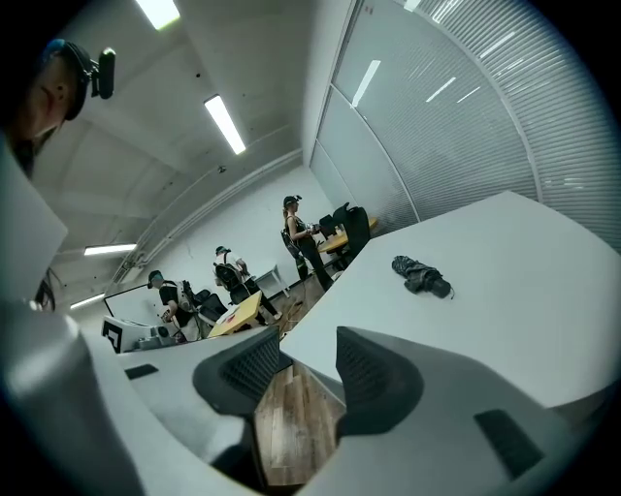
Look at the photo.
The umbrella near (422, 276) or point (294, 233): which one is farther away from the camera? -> Point (294, 233) is further.
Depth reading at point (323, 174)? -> It's roughly 2.70 m from the lens.
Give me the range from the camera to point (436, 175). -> 0.86 m from the camera.
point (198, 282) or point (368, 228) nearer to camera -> It looks like point (368, 228) is nearer.
